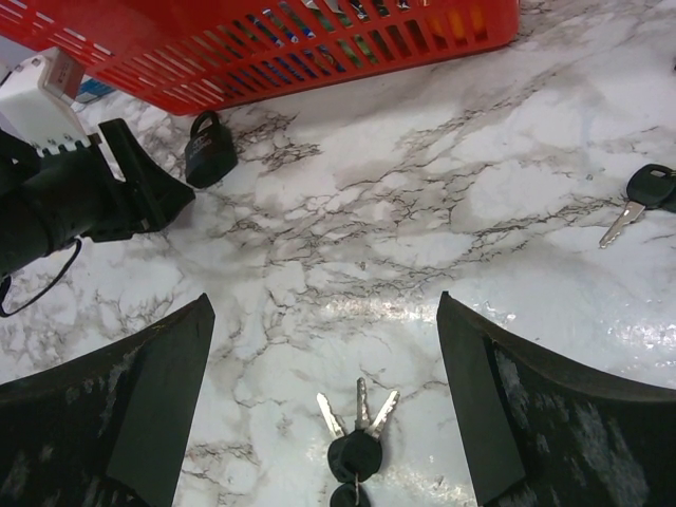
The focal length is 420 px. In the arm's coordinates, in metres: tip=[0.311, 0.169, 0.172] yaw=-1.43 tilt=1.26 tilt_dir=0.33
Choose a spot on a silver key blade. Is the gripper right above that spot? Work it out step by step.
Silver key blade: at (632, 211)
Spot straight below the gripper: (449, 351)
Offset right in the image: about 0.117 m
Offset up in the image: about 0.072 m
Image right, in the arm's axes = (cos(yaw), sin(yaw)) = (cos(-1.43), sin(-1.43)) = (0.140, -0.990)
Image up, in the arm's axes = (-sin(yaw), cos(yaw)) = (0.990, 0.140)
Move = offset right * image right + offset up * image up = 0.117 * (0.140, -0.990) + 0.072 * (0.990, 0.140) = (0.088, -0.106) m
Goal = tip + move = (0.311, 0.169) + (0.088, -0.106) = (0.399, 0.063) m
Length of the move = sqrt(0.088^2 + (-0.106)^2) = 0.138 m
Lined up (within 0.02 m)? 0.138 >= 0.02, so no
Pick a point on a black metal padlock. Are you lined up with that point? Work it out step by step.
Black metal padlock: at (209, 150)
Spot straight below the gripper: (449, 351)
Offset right in the image: about -0.212 m
Offset up in the image: about 0.208 m
Image right, in the arm's axes = (cos(yaw), sin(yaw)) = (cos(-1.43), sin(-1.43)) = (0.140, -0.990)
Image up, in the arm's axes = (-sin(yaw), cos(yaw)) = (0.990, 0.140)
Move = offset right * image right + offset up * image up = -0.212 * (0.140, -0.990) + 0.208 * (0.990, 0.140) = (0.176, 0.239) m
Goal = tip + move = (0.311, 0.169) + (0.176, 0.239) = (0.487, 0.408) m
Length of the move = sqrt(0.176^2 + 0.239^2) = 0.297 m
Lined up (within 0.02 m)? 0.297 >= 0.02, so no
